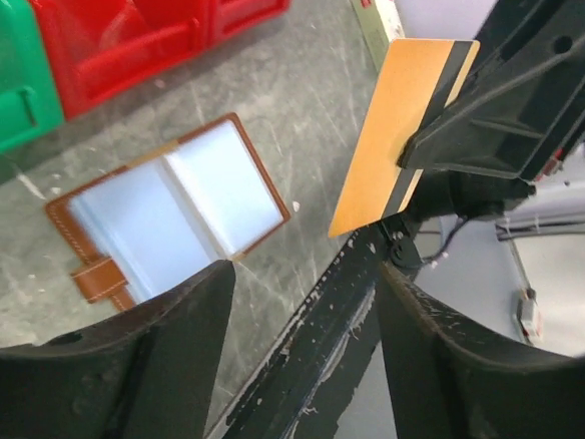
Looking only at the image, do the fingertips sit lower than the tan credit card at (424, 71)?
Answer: Yes.
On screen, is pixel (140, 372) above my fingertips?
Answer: No.
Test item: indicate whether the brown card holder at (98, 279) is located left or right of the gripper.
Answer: Left.
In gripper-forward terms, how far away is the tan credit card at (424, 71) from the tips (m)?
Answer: Around 0.053 m.
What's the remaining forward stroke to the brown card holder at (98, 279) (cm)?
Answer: Around 4.0 cm.
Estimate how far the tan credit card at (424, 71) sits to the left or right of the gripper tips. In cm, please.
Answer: Right: 3.6 cm.
